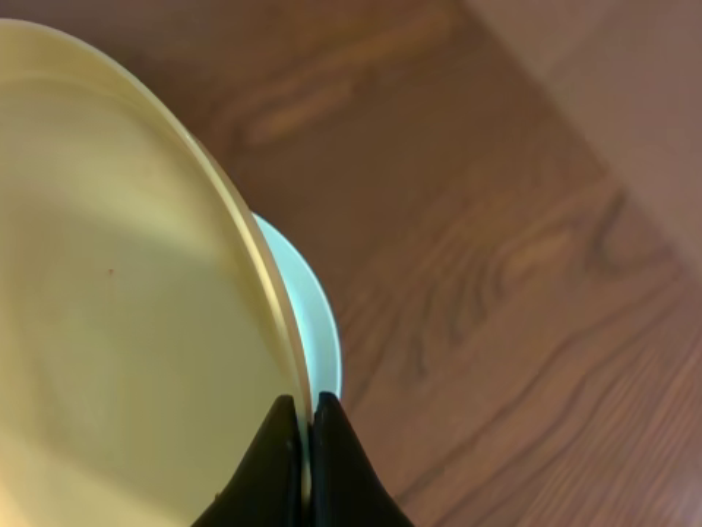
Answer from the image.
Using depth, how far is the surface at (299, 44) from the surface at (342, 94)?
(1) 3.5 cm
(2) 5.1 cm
(2)
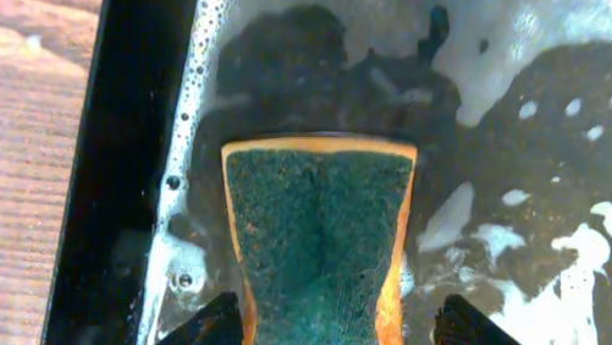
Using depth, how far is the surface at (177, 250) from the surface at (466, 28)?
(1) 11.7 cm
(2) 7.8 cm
(1)
